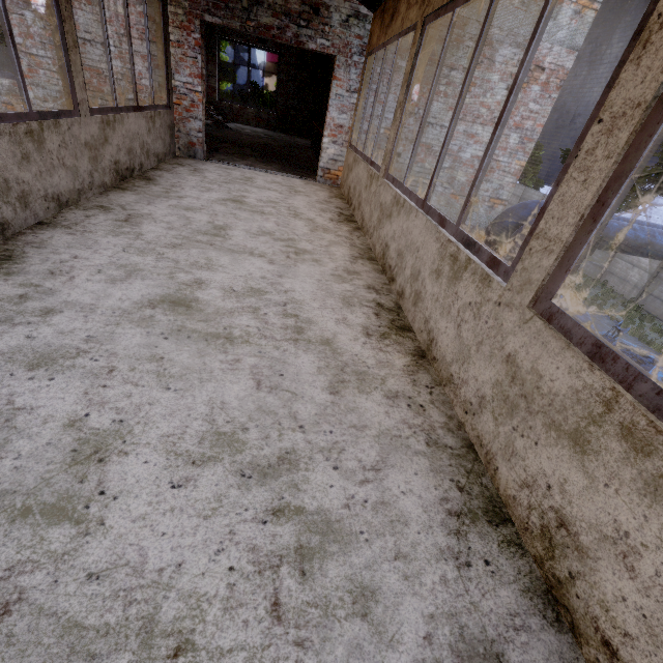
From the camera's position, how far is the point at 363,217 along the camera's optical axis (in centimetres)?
498

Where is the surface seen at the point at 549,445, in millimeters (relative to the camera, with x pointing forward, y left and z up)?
(1396, -919, -482)

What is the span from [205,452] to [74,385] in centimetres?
80

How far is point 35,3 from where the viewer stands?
5258 mm

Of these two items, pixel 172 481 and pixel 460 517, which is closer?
pixel 172 481

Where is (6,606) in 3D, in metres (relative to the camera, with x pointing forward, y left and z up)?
(0.99, 0.97, -0.82)

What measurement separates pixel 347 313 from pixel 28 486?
2.17 m

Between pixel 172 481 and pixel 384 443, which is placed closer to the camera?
pixel 172 481

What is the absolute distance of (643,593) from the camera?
102 cm

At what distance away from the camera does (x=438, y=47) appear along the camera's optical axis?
20.3 ft

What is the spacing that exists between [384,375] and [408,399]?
0.77 ft

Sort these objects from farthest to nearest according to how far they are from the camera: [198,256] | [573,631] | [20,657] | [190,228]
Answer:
[190,228] → [198,256] → [573,631] → [20,657]

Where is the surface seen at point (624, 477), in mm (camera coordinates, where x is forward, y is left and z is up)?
(1104, -974, -485)

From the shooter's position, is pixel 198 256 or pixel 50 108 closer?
pixel 198 256

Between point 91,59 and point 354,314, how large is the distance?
708 cm

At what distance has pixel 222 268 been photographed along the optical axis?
3.06 meters

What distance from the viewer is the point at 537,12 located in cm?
604

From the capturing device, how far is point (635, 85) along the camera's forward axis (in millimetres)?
1205

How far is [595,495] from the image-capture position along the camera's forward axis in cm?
119

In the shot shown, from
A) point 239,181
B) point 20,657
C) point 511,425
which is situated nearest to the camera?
point 20,657

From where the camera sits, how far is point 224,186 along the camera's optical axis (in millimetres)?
5484

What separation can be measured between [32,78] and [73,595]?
8.30 metres

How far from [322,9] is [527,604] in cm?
805
